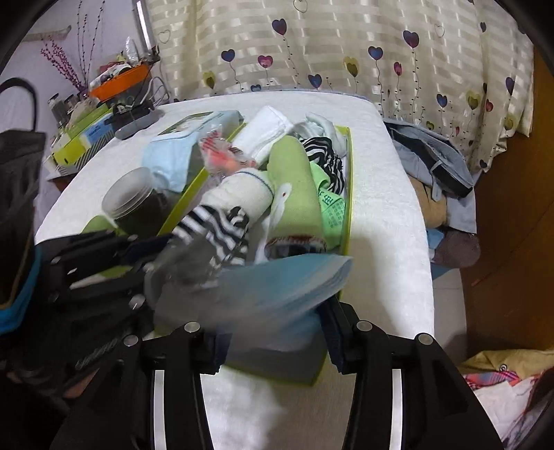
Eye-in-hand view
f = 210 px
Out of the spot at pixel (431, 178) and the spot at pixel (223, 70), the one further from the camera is the spot at pixel (223, 70).
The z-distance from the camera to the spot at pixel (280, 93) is 17.5 in.
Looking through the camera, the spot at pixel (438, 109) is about 18.9 in away.
